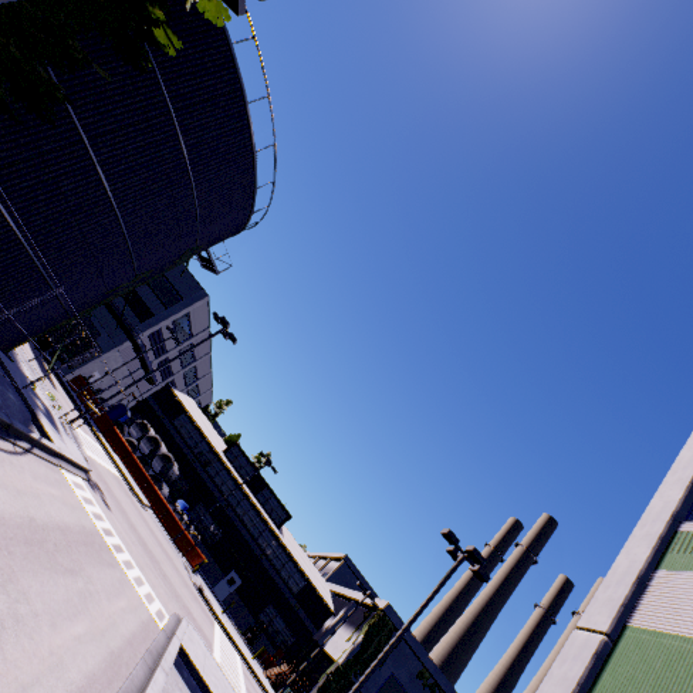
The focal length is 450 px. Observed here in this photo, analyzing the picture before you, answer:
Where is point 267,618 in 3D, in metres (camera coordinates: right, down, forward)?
(-7.77, 26.21, 46.91)

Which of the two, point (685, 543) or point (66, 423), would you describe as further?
point (66, 423)

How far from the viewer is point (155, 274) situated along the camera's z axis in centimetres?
2276

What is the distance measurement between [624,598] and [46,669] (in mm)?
11009

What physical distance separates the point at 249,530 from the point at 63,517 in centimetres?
3896

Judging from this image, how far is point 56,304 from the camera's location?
17989 mm

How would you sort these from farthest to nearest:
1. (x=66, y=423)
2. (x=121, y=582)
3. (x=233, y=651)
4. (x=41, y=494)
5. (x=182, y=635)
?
(x=233, y=651) > (x=66, y=423) > (x=182, y=635) > (x=121, y=582) > (x=41, y=494)

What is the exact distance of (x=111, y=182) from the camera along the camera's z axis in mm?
15443

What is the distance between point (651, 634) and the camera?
9.48 m

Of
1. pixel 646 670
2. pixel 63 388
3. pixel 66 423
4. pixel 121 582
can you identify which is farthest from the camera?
pixel 63 388

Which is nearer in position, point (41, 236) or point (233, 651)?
point (41, 236)

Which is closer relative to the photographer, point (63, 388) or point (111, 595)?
point (111, 595)

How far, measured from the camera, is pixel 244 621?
4624 cm

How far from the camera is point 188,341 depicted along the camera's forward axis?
5348cm

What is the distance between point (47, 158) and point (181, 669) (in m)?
17.1

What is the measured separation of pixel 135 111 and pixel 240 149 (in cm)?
446

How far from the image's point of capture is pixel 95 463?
26563 millimetres

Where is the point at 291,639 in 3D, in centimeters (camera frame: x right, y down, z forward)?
(-537, 2809, 4677)

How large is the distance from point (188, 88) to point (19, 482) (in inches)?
527

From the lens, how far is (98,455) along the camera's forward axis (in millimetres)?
30593

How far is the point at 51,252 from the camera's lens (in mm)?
15663

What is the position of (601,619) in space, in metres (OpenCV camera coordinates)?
(5.53, 5.85, 10.45)

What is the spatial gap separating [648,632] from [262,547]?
4462 cm
